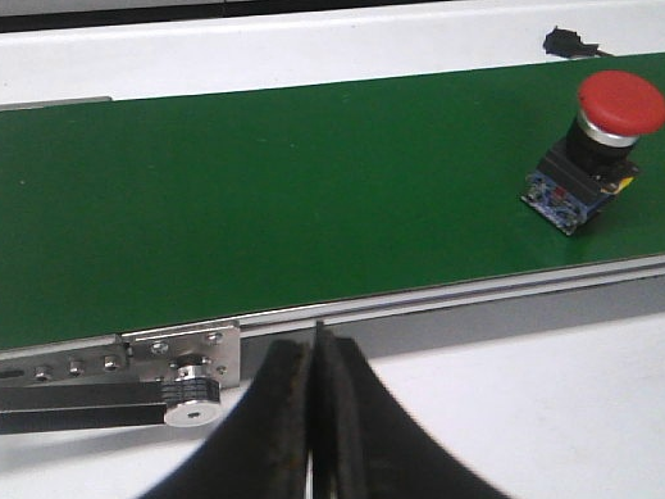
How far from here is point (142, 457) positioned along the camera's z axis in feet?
1.04

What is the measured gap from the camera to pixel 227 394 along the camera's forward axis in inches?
13.16

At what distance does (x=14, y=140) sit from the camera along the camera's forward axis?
336mm

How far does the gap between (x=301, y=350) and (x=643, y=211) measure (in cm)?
28.5

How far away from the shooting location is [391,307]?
12.12 inches

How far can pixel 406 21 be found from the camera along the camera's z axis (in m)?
0.53

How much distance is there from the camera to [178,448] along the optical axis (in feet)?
1.05

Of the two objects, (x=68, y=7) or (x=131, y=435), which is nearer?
(x=131, y=435)

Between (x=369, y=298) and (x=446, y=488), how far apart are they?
0.753 ft

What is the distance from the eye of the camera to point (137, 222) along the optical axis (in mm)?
312

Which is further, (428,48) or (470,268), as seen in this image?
(428,48)

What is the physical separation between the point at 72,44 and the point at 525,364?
1.320 ft

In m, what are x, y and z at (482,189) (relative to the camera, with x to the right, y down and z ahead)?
(0.081, -0.033, 0.342)

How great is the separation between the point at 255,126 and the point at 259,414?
0.931ft

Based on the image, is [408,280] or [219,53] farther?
[219,53]

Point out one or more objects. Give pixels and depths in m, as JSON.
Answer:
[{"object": "black plug", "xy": [566, 45], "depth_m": 0.519}]

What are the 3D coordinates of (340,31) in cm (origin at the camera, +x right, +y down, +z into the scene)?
(0.6, -18.1, 52.0)

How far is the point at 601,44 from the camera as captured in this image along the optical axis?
0.54 meters
